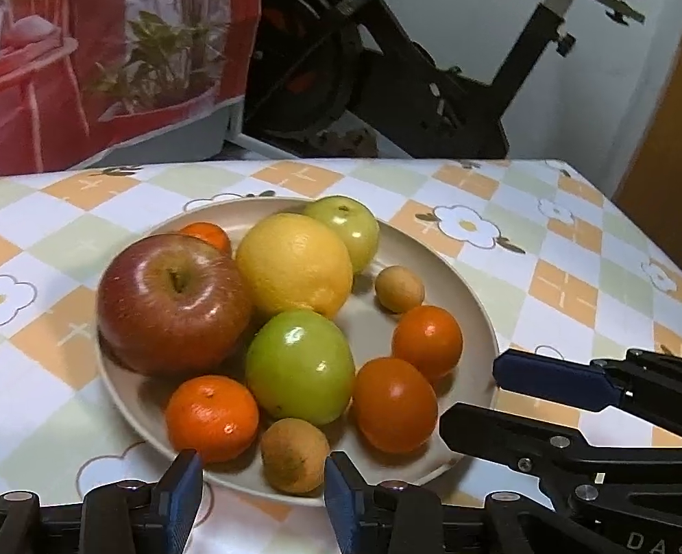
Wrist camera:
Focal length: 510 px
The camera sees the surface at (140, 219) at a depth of 32 cm.
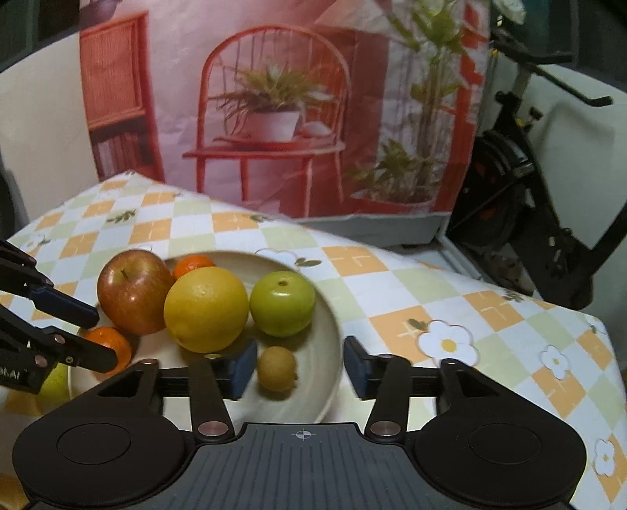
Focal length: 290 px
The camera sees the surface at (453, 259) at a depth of 111 cm.
